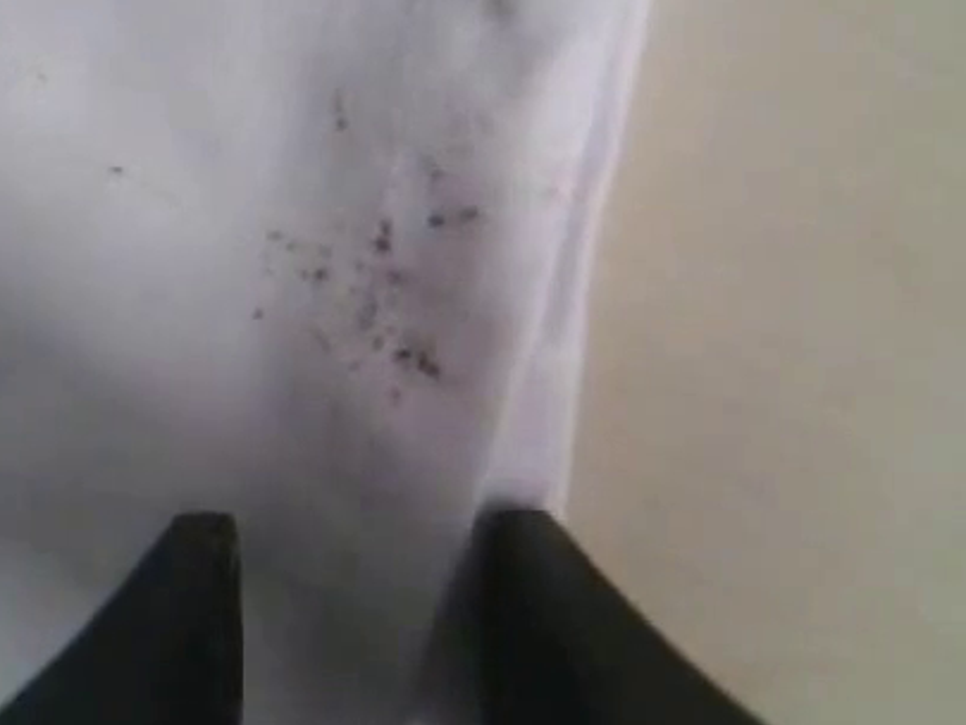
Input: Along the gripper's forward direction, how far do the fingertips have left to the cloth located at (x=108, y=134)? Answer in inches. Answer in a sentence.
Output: To be level with the cloth located at (x=108, y=134), the gripper must still advance 1.0 inches.
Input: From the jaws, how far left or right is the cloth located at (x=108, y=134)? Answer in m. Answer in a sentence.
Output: To line the gripper up with the cloth located at (x=108, y=134), it needs to move 0.028 metres to the left.
